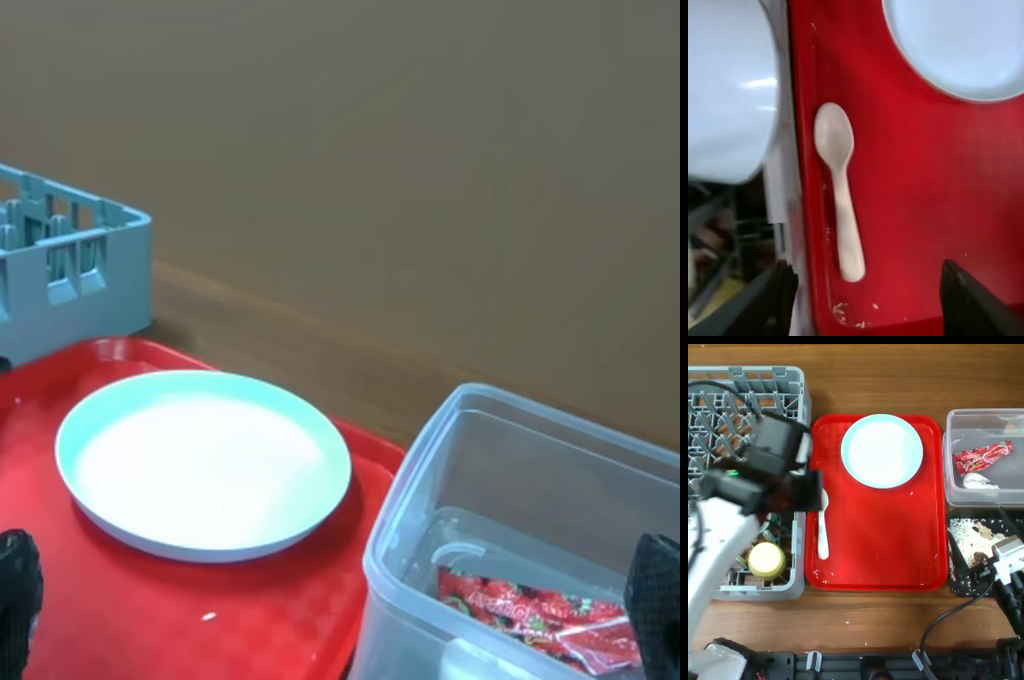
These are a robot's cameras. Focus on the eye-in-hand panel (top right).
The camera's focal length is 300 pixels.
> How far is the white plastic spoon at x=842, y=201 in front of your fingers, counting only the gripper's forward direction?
Around 15.0 cm.
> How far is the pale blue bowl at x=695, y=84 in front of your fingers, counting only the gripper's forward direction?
Around 6.2 cm.
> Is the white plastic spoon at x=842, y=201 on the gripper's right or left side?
Left.
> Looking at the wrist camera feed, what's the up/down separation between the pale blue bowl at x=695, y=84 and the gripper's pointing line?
4.8 cm up.
